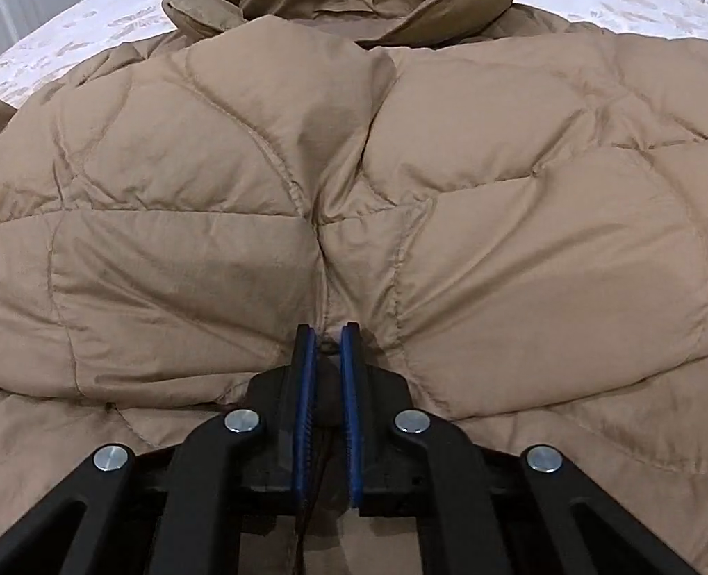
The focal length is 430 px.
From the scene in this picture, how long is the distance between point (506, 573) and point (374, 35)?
0.244 meters

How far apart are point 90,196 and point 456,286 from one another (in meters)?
0.120

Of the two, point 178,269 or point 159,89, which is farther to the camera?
point 159,89

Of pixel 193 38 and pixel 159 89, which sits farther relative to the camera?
pixel 193 38

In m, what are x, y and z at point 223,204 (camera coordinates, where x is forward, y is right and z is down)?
(0.124, -0.040, -0.025)

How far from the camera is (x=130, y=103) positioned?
0.440ft

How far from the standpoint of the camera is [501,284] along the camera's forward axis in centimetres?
11.0

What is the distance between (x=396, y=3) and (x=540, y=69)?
0.168m

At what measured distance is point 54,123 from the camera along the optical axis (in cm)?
13.8

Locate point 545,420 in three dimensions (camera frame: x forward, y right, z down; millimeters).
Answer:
(100, 49, 36)

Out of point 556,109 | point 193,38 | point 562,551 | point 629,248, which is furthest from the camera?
point 193,38

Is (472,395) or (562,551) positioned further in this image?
(472,395)

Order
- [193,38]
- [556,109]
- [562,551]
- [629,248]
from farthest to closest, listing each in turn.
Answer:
[193,38]
[556,109]
[629,248]
[562,551]

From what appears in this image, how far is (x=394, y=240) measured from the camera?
0.123m

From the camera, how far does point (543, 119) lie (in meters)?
0.123

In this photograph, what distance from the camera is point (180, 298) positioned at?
4.51 inches

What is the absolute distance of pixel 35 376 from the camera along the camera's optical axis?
10.4 cm

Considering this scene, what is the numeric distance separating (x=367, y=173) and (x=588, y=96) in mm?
86

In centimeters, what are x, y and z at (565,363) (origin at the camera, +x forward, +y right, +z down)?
(9.9, 5.4, 2.1)

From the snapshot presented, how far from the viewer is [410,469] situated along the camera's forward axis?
73 mm

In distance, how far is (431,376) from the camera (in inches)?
4.40

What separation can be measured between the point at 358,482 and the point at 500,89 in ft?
0.432

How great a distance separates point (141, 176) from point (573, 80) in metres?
0.158
